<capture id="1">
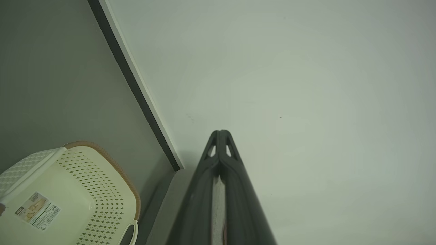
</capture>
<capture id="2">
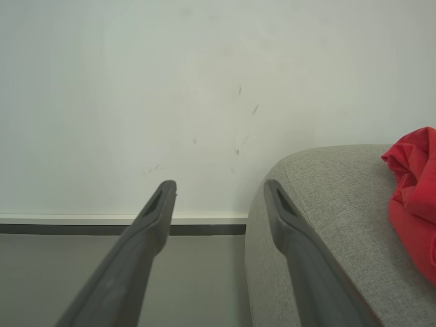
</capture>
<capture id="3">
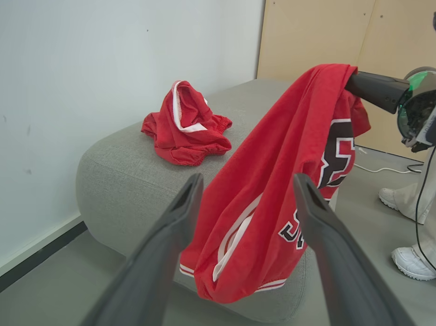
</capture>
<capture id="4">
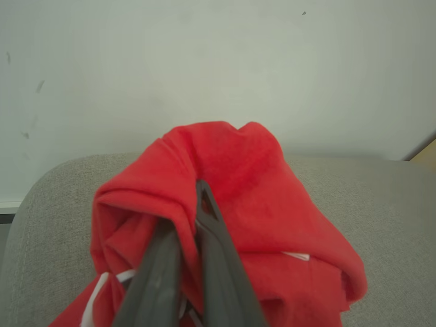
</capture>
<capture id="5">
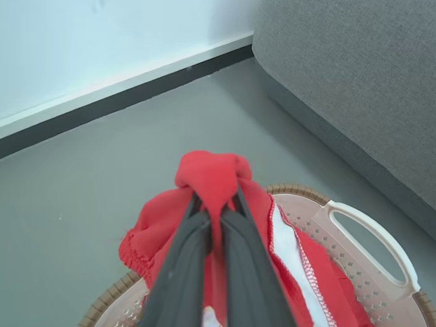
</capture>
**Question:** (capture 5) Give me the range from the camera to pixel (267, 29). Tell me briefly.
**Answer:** Close to 41.8 cm.

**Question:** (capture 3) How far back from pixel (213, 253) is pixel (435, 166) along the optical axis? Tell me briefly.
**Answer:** by 37.6 cm

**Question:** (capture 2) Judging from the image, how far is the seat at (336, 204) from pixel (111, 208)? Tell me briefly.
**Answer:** Straight line: 50.1 cm.

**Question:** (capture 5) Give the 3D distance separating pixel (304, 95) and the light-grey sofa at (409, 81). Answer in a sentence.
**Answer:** The distance is about 14.8 cm.

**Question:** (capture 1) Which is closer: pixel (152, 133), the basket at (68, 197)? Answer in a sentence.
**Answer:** The basket at (68, 197) is nearer the lens.

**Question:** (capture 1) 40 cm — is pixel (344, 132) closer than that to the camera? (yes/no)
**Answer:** No

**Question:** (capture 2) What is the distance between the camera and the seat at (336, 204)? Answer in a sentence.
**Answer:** The depth is 20.3 cm.

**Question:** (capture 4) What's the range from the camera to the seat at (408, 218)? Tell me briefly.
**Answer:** Roughly 31.5 cm.

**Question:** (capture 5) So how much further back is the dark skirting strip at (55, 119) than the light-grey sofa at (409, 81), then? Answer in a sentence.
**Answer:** My estimate is 15.4 cm.

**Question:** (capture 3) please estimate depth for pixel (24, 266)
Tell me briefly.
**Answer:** Estimated at 57.3 cm.

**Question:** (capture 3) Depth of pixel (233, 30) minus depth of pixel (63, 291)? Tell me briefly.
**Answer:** About 56.2 cm.

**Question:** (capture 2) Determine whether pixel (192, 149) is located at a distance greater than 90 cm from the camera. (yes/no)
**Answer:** No

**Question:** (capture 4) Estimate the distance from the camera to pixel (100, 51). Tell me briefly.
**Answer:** 27.6 cm from the camera.

